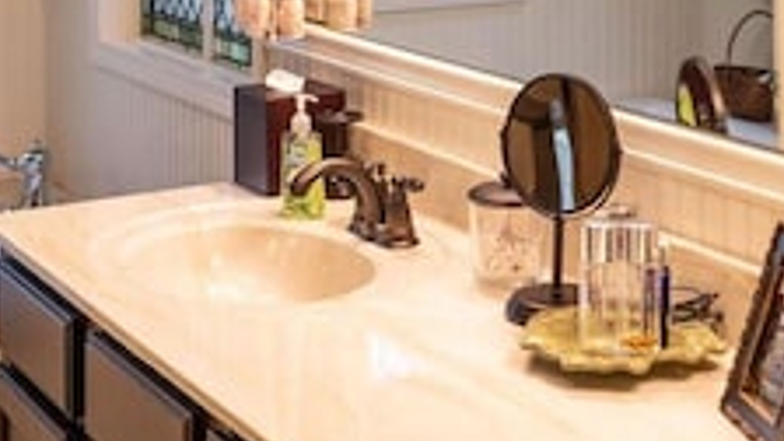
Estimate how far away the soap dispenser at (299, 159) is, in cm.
278.1
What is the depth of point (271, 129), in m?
2.898
